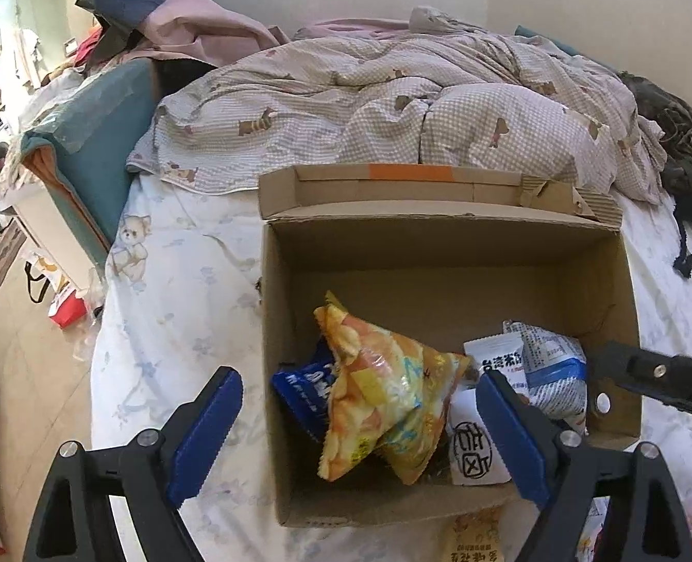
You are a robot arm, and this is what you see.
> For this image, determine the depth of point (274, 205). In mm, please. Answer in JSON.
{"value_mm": 194}
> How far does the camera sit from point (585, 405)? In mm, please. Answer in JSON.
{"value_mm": 191}
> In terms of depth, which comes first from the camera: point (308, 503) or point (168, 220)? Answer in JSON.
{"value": "point (308, 503)"}
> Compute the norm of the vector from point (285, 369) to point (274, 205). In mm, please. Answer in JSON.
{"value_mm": 101}
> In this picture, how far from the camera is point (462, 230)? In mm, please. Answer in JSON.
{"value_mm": 204}
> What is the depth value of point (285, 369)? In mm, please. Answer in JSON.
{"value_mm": 184}
